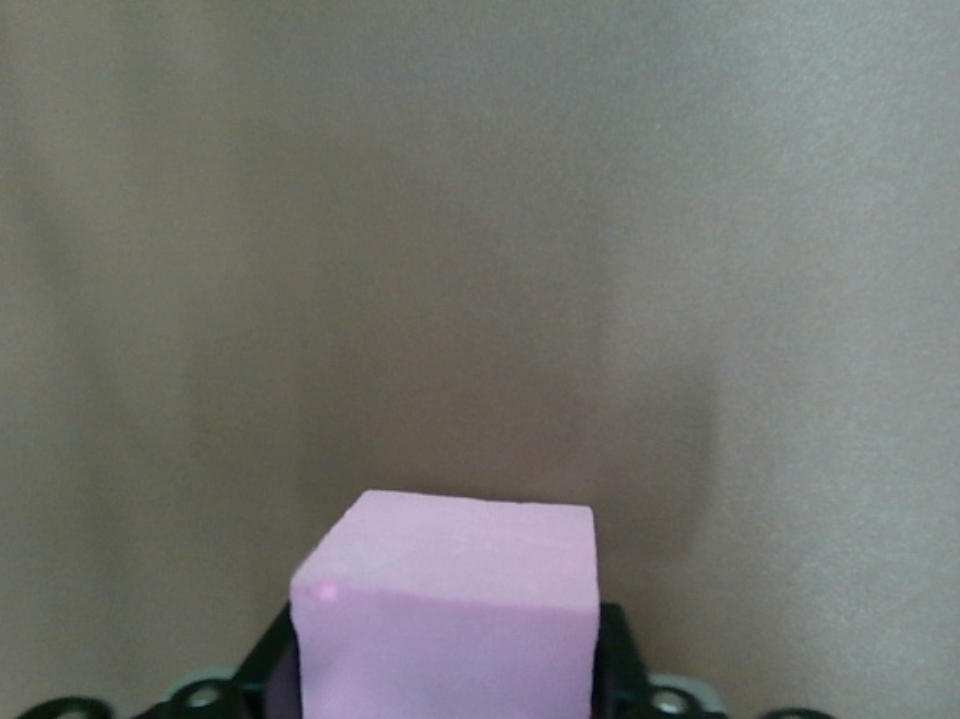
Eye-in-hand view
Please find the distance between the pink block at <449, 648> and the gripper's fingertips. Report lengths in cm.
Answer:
4.0 cm
